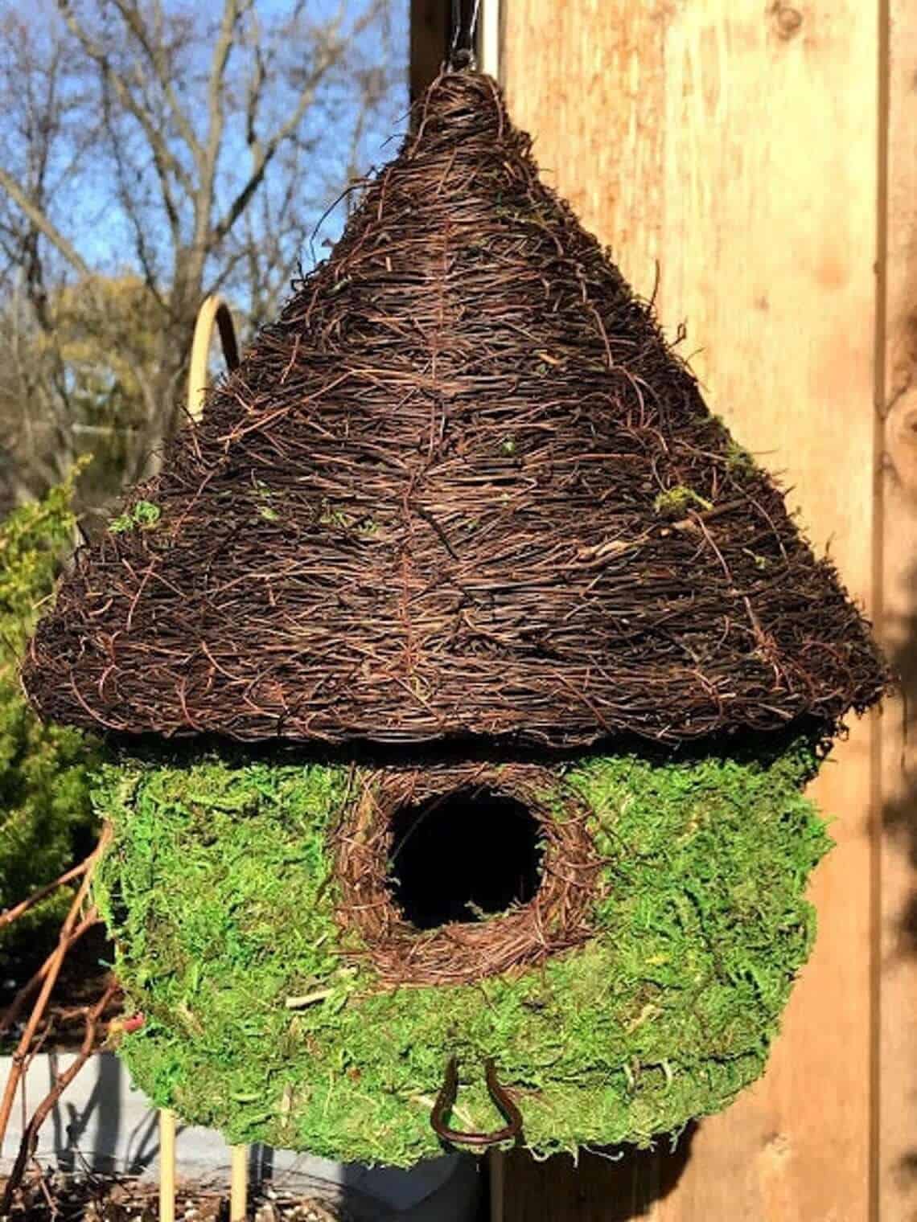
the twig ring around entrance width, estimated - 0.06 metres.
